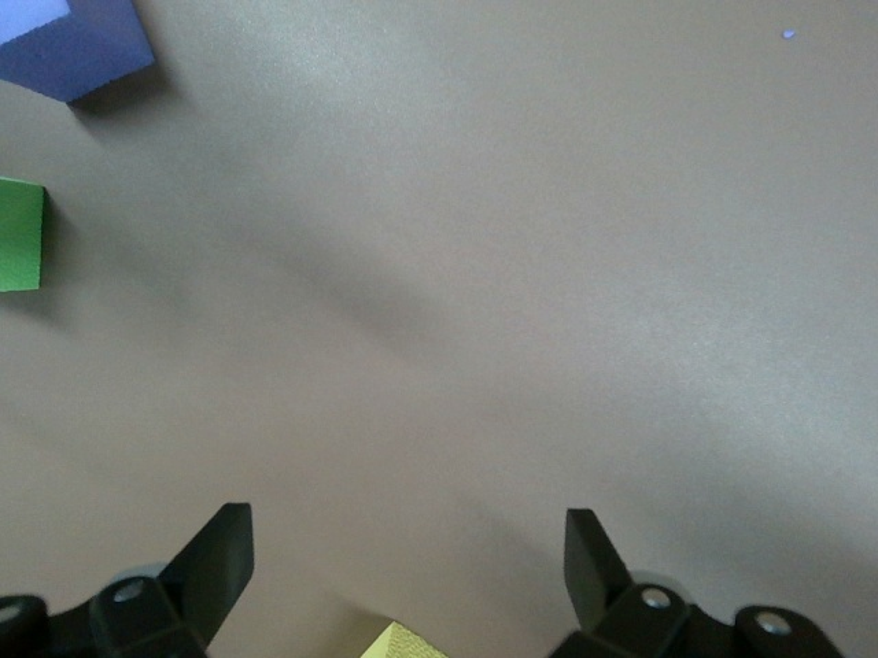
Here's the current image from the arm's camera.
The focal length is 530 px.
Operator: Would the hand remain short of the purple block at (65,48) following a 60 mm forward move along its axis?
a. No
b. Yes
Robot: b
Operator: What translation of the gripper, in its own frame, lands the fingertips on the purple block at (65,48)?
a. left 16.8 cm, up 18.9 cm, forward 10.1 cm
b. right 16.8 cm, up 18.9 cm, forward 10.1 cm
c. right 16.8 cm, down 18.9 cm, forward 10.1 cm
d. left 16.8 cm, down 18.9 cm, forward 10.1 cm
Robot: a
